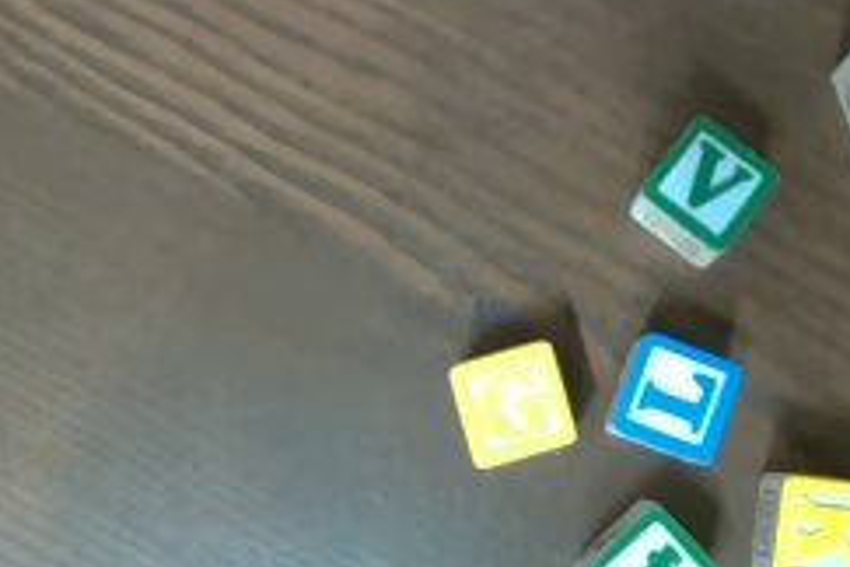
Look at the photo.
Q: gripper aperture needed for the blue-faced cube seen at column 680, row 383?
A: Roughly 3.2 cm.
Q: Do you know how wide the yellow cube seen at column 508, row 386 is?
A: Roughly 3.0 cm.
